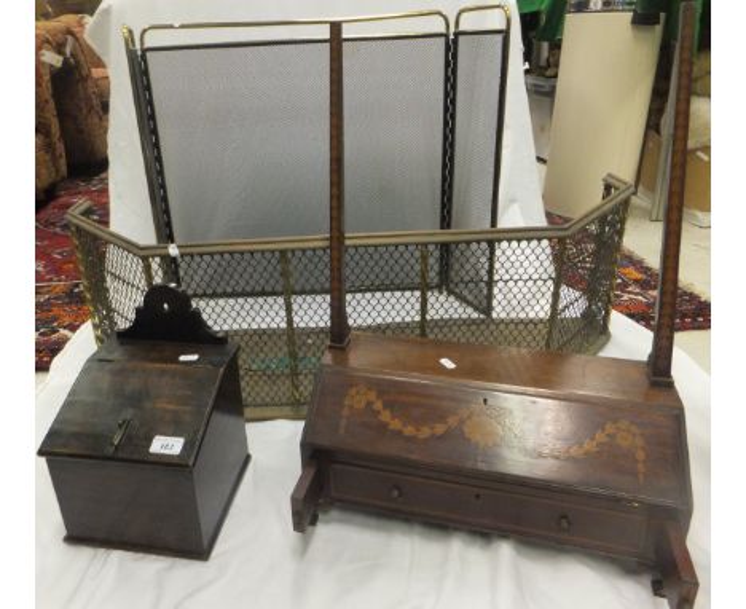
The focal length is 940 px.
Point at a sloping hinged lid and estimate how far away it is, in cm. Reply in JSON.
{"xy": [504, 416], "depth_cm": 123.3}
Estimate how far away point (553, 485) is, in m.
1.19
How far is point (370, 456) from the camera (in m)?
1.25
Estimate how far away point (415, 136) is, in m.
1.72
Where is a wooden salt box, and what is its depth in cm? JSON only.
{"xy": [150, 436], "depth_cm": 123.4}
